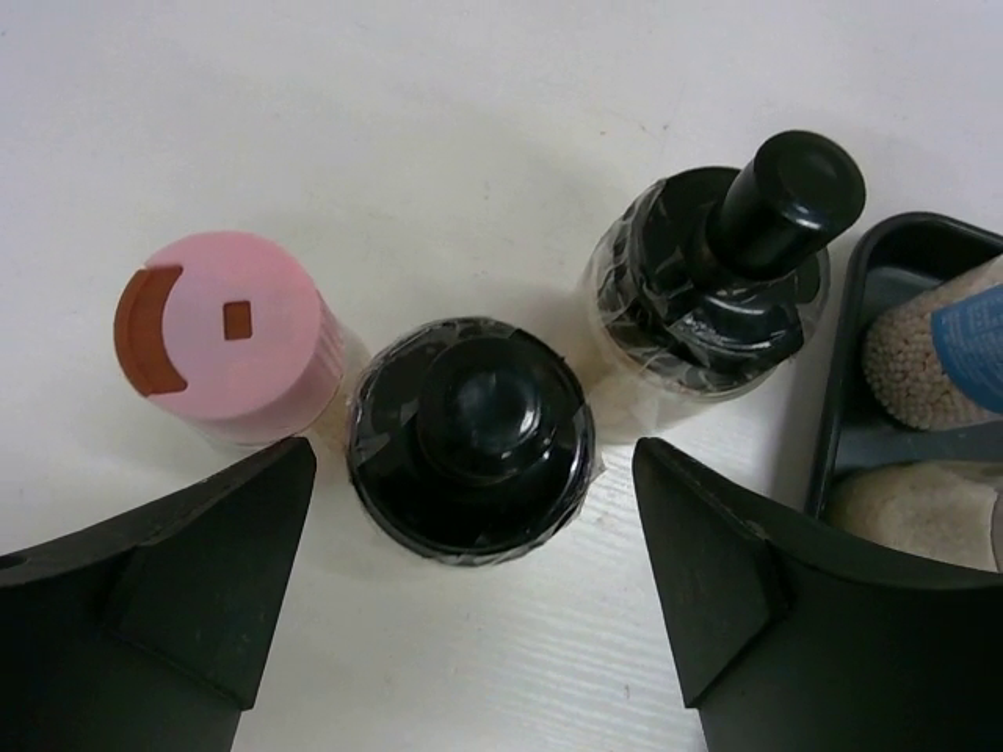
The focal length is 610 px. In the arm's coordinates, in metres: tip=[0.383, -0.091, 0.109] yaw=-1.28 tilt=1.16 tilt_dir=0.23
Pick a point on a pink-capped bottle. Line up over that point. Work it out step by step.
Pink-capped bottle: at (235, 339)
Going straight down, the gripper lands at: (470, 452)
Error right in the picture ≈ -0.055 m
Error up in the picture ≈ 0.023 m
Picture right, in the arm's axes = (cos(yaw), sin(yaw)) = (cos(-1.28), sin(-1.28)) = (0.287, -0.958)
Picture up, in the arm's axes = (-sin(yaw), cos(yaw)) = (0.958, 0.287)
Move = error right × picture right + error up × picture up = -0.055 × (0.287, -0.958) + 0.023 × (0.958, 0.287) = (0.006, 0.059) m
Goal = tip + move = (0.383, -0.091) + (0.006, 0.059) = (0.389, -0.032) m
Distance to move = √(0.006² + 0.059²) = 0.059 m
Lined up already (within 0.02 m)? 0.059 ≥ 0.02, so no
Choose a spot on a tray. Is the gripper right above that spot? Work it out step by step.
Tray: at (840, 398)
Going straight down, the gripper lands at: (470, 452)
Error right in the picture ≈ 0.156 m
Error up in the picture ≈ 0.037 m
Picture right, in the arm's axes = (cos(yaw), sin(yaw)) = (cos(-1.28), sin(-1.28)) = (0.287, -0.958)
Picture up, in the arm's axes = (-sin(yaw), cos(yaw)) = (0.958, 0.287)
Move = error right × picture right + error up × picture up = 0.156 × (0.287, -0.958) + 0.037 × (0.958, 0.287) = (0.080, -0.139) m
Goal = tip + move = (0.383, -0.091) + (0.080, -0.139) = (0.463, -0.230) m
Distance to move = √(0.080² + (-0.139)²) = 0.160 m
Lined up (within 0.02 m)? 0.160 ≥ 0.02, so no
